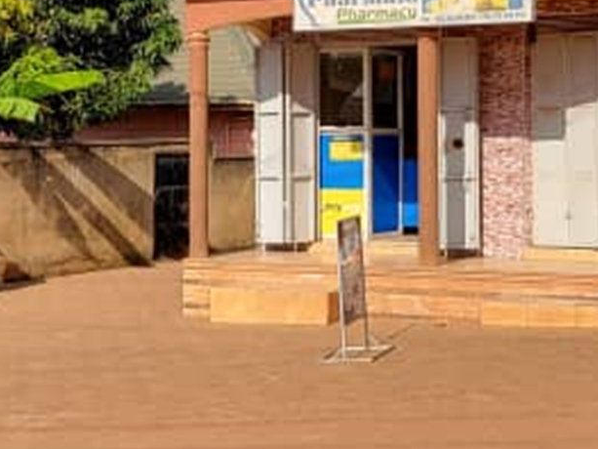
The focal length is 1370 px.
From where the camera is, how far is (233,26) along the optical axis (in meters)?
14.3

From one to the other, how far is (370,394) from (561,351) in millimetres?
2051

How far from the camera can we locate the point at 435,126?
42.5 feet

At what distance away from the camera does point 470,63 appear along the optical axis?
14.1 meters

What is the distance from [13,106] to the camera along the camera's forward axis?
55.4ft

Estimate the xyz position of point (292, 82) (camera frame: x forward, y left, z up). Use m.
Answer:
(14.81, 0.07, 1.54)

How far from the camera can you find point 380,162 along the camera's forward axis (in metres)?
15.0

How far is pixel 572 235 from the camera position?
13.8m

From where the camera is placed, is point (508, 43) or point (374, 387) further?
point (508, 43)

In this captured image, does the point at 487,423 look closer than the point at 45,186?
Yes

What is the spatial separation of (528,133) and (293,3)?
277cm

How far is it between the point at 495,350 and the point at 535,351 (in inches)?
12.8

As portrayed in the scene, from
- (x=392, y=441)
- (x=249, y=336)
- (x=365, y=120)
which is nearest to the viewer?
(x=392, y=441)

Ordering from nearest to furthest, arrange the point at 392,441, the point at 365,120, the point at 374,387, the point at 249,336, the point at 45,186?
the point at 392,441, the point at 374,387, the point at 249,336, the point at 365,120, the point at 45,186

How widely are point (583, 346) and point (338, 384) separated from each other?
2247mm

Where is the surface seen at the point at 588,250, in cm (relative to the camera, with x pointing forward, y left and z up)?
(1379, -293, -27)

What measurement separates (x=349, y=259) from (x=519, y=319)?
2215 mm

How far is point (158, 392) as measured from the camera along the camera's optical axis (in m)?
9.89

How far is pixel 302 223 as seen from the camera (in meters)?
14.9

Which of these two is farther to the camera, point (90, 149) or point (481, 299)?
point (90, 149)

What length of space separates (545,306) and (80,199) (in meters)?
8.56

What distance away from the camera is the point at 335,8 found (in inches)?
518

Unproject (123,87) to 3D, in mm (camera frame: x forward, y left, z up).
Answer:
(25980, 3302, 2586)
